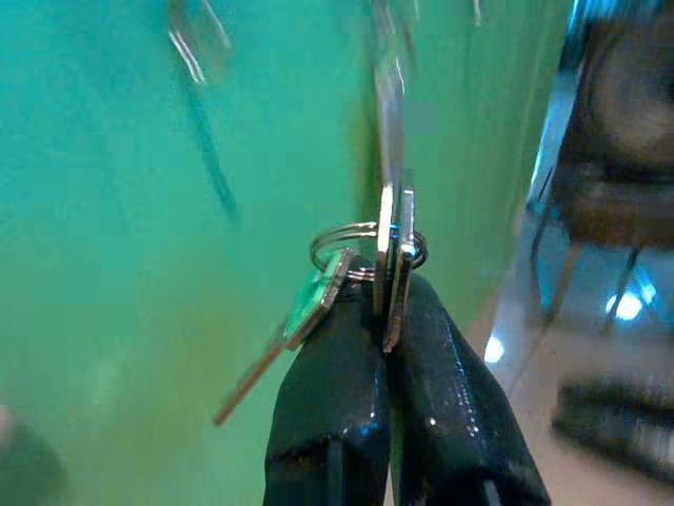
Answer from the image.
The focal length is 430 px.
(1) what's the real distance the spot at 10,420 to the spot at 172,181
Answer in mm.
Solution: Roughly 81mm
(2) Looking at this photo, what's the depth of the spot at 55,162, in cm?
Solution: Roughly 11.0cm
